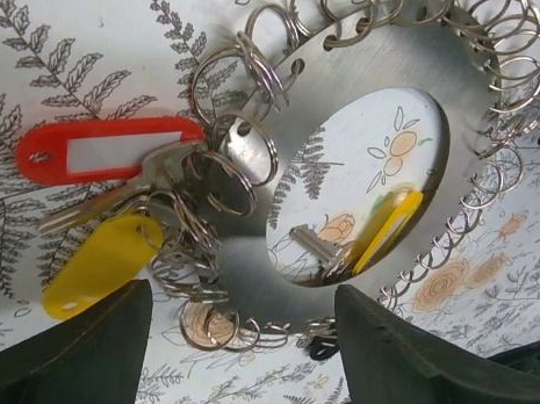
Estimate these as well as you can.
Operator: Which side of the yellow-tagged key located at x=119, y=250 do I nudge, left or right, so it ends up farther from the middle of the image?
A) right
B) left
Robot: A)
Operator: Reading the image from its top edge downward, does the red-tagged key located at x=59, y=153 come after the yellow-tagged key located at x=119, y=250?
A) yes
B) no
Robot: B)
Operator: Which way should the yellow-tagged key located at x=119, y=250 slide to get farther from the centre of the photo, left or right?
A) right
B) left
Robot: B)
